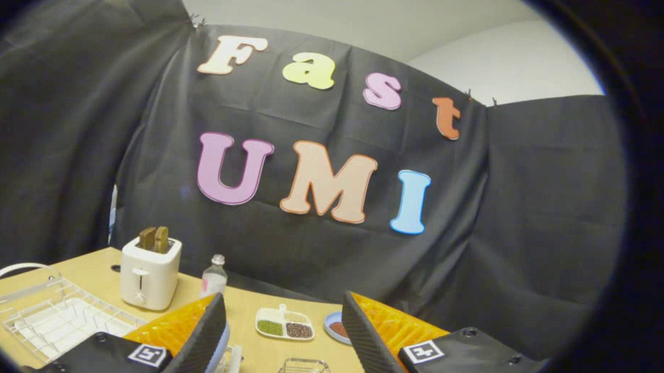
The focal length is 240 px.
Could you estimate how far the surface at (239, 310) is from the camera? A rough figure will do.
about 538 millimeters
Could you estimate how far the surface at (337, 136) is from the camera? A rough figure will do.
about 1016 millimeters
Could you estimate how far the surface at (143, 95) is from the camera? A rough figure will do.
about 789 millimeters
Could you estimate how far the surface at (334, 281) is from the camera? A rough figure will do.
about 895 millimeters
